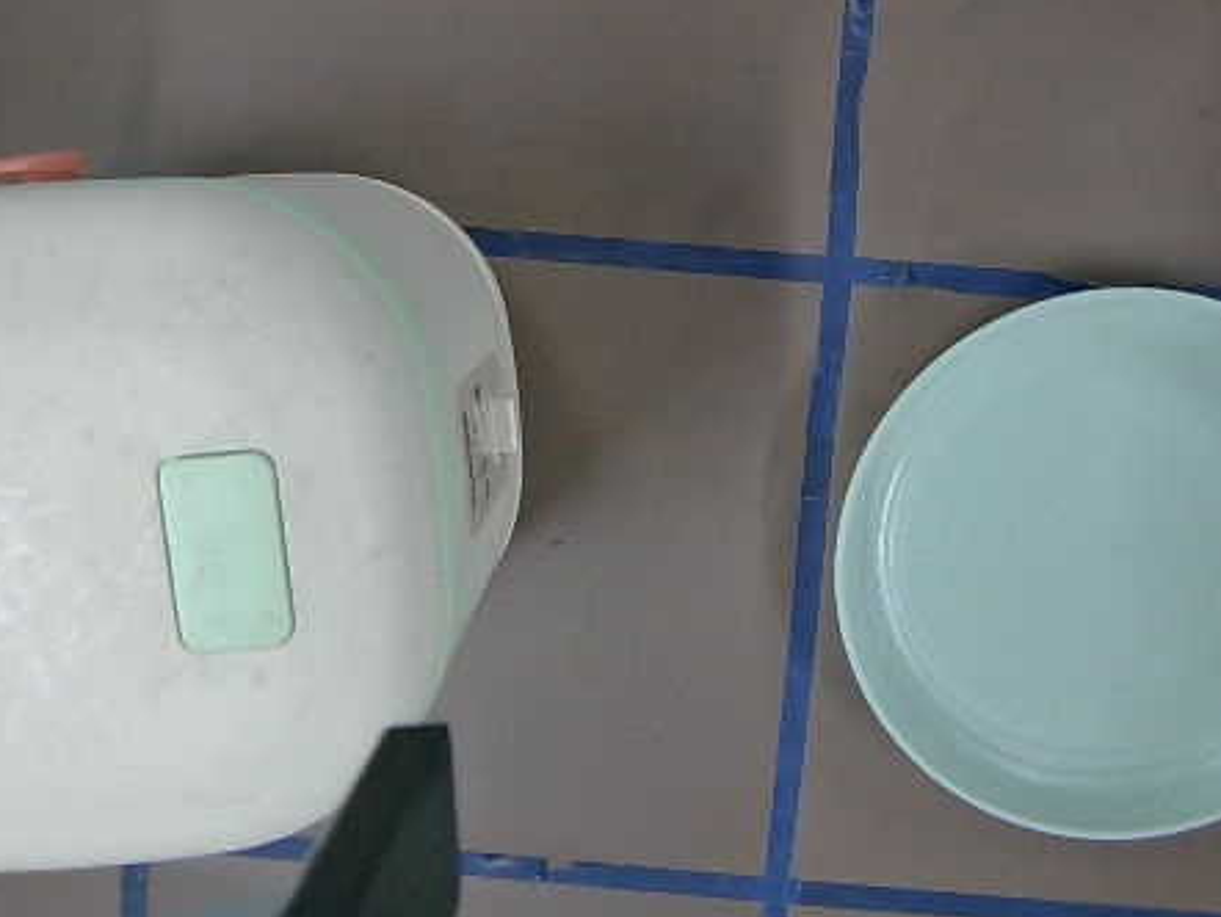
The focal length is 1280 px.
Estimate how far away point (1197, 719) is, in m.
0.474
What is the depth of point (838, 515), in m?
0.473
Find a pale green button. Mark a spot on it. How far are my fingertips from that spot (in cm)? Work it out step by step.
Where the fingertips would meet: at (834, 741), depth ≈ 16.0 cm
Pale green button: at (216, 498), depth ≈ 28.3 cm
Ahead = object depth - fingertip depth = 28.3 - 16.0 = 12.3 cm
Right of the fingertips ≈ -12.7 cm
Down from the fingertips ≈ -0.9 cm
Straight-line distance = sqrt(ahead^2 + right^2 + down^2) = sqrt(12.3^2 + (-12.7)^2 + (-0.9)^2) = 17.7 cm
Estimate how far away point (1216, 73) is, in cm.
45.4
